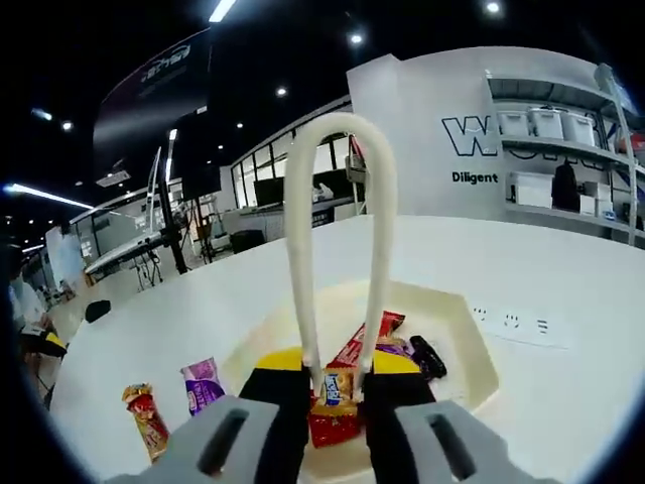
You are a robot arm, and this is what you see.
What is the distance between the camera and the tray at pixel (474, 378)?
The camera is 10.5 cm from the tray at pixel (474, 378).
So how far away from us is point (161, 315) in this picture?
Somewhere near 27.0 cm.
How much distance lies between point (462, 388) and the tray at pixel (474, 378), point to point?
Roughly 1.2 cm.
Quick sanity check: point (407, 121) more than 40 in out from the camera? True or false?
True.
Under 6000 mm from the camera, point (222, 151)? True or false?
True.
